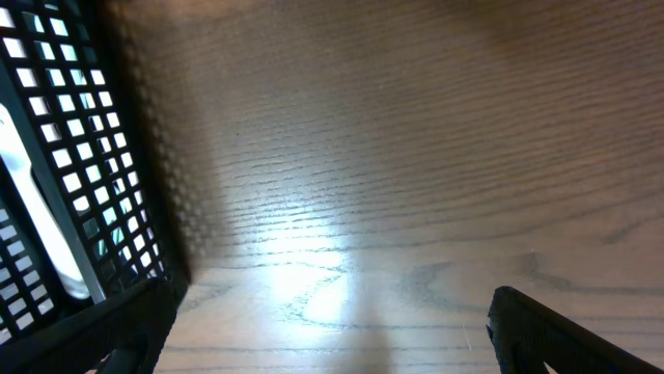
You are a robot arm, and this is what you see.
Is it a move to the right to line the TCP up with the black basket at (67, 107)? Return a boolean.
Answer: False
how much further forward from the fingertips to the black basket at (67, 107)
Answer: 94 mm.
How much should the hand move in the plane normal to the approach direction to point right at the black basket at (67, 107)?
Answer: Left by 130 mm and up by 38 mm.
